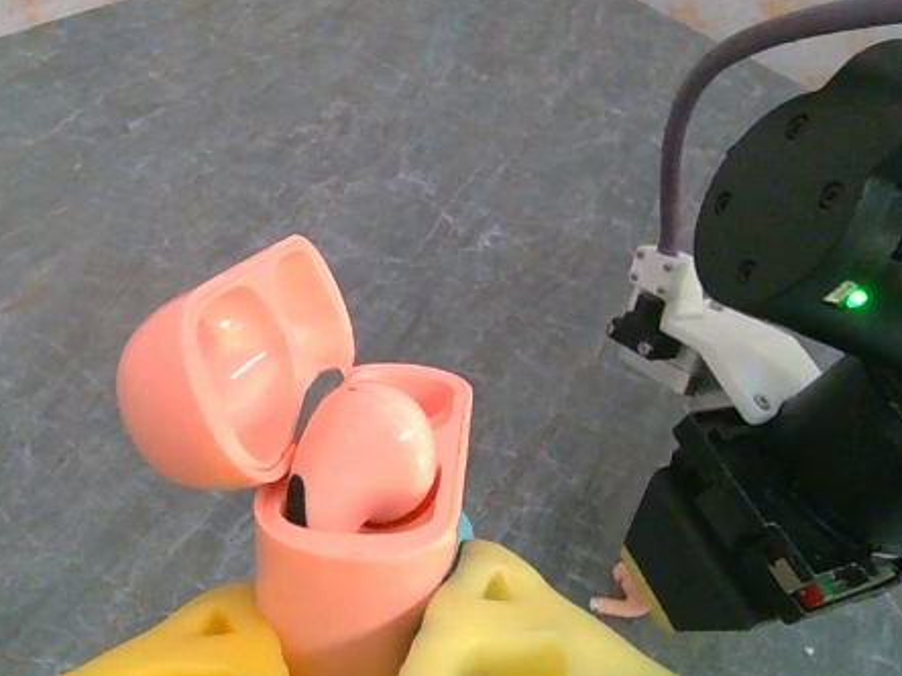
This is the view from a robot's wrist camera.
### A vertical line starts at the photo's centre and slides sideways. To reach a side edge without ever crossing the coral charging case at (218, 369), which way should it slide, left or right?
Right

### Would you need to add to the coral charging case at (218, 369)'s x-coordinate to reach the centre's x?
Yes

